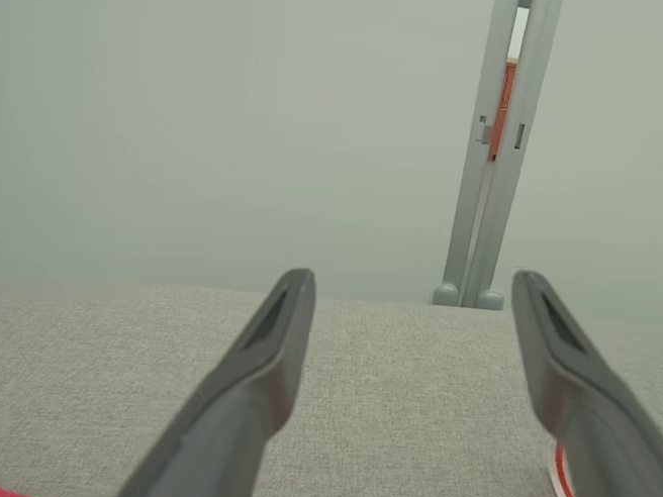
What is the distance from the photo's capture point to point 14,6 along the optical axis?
25.22 inches

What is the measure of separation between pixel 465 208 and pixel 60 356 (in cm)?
54.4

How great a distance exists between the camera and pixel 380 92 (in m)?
0.662

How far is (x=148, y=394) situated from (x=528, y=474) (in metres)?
0.231

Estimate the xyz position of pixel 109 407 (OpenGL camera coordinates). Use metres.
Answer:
(-0.129, -0.094, -0.306)

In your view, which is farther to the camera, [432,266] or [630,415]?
[432,266]

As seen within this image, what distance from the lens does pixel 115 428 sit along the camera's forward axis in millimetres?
290

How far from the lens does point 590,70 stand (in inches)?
24.56

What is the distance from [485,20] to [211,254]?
19.72 inches

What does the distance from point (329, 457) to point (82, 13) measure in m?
0.619

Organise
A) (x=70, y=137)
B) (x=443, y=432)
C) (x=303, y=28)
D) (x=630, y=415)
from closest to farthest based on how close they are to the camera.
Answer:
(x=630, y=415), (x=443, y=432), (x=303, y=28), (x=70, y=137)

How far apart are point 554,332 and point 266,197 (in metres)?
0.662

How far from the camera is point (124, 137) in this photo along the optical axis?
70.0cm

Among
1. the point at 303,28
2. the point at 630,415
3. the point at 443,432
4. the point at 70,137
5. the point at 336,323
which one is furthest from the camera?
the point at 70,137

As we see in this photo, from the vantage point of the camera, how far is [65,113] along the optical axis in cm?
69.0

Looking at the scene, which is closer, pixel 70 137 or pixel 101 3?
pixel 101 3

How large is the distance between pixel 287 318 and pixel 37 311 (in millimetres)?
386

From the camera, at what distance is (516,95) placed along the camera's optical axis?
645mm

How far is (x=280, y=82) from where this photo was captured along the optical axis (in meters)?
0.663

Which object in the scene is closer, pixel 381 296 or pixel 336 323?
pixel 336 323

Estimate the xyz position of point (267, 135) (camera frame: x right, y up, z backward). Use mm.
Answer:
(-85, 153, -692)

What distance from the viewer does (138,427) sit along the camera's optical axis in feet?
0.957

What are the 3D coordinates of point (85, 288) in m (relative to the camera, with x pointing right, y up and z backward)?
(-0.209, -0.035, -0.452)
